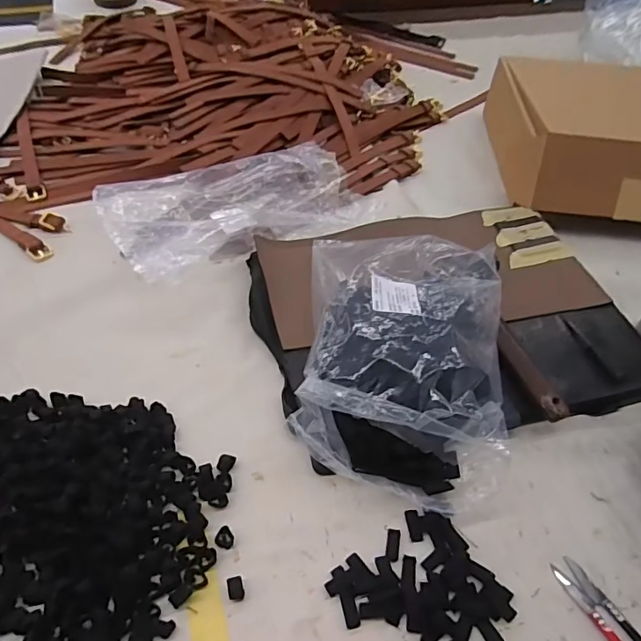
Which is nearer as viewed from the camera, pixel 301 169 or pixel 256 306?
pixel 256 306

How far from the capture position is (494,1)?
111.2 centimetres

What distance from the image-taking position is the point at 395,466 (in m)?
0.375

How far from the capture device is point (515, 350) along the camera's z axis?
44.8 cm

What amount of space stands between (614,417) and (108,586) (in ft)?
1.486

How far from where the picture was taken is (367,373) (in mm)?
357

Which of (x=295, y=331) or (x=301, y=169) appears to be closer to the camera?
(x=295, y=331)

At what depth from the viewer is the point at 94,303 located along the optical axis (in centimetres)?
50.7

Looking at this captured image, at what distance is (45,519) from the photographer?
336 mm

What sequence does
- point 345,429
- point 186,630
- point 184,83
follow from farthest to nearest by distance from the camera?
point 184,83
point 345,429
point 186,630

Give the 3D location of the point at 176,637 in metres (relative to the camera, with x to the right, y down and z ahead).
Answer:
(-0.097, 0.212, 0.299)

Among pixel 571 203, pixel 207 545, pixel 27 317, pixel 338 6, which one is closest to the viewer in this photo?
pixel 207 545

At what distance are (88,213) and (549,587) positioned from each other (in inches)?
23.13

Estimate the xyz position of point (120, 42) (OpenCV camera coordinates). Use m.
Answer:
(-0.330, -0.444, 0.894)

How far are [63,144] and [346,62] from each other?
43.0 centimetres

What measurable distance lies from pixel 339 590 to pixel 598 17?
3.723 feet

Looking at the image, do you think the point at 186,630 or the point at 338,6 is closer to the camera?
the point at 186,630

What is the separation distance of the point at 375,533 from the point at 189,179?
0.444 metres

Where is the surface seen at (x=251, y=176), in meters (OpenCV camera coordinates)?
(-0.083, -0.166, 0.629)

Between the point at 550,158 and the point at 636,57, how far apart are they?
0.487 m

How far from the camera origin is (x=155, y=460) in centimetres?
38.3

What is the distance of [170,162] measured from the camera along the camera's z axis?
2.193 ft

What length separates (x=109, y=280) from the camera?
0.529 meters
